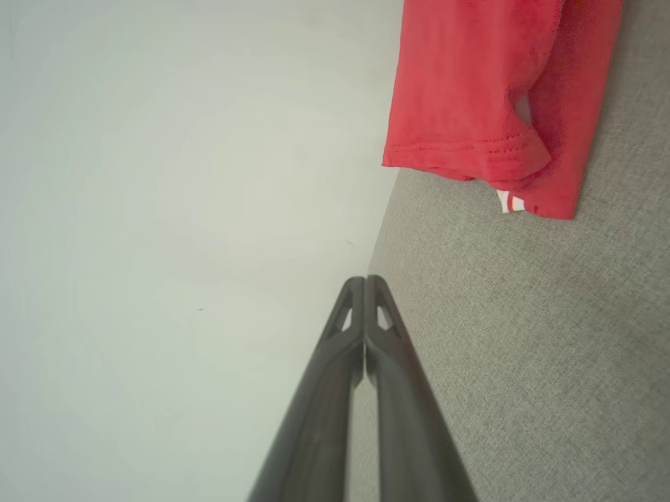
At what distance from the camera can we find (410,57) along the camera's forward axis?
9.22 inches

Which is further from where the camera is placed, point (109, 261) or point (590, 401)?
point (109, 261)

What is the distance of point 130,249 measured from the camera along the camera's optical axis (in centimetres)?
61.5

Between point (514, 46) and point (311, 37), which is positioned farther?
point (311, 37)

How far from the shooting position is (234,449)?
800 mm

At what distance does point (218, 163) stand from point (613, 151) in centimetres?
53.6

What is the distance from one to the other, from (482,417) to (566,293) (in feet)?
0.272

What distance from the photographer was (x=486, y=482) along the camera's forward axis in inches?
6.40

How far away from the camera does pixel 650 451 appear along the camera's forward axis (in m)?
0.098

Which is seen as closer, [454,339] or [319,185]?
[454,339]

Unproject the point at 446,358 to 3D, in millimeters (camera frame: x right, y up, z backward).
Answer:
(74, -72, -219)

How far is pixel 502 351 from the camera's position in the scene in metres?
0.172

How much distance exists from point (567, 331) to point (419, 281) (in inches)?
5.76

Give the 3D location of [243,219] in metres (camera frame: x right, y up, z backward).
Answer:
(-0.151, 0.051, -0.606)

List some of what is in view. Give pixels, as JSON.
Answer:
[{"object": "garment", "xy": [461, 84]}]

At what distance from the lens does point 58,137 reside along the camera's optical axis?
0.542 metres

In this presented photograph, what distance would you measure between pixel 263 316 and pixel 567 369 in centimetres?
59.5

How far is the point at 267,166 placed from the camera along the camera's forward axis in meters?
0.576
